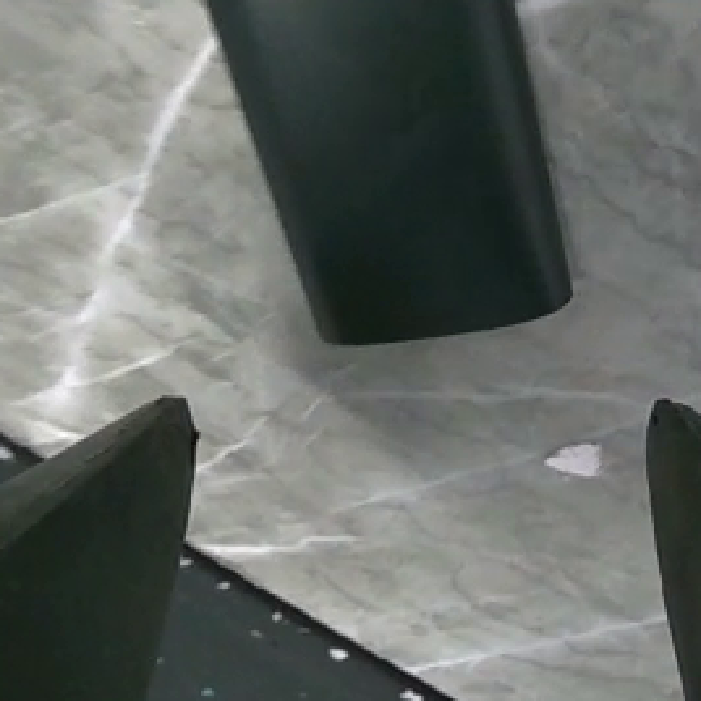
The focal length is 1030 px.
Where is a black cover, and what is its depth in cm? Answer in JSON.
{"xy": [364, 14], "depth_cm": 12.9}
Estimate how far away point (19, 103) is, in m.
0.15
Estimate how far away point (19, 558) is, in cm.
9.2
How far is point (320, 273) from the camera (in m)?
0.15
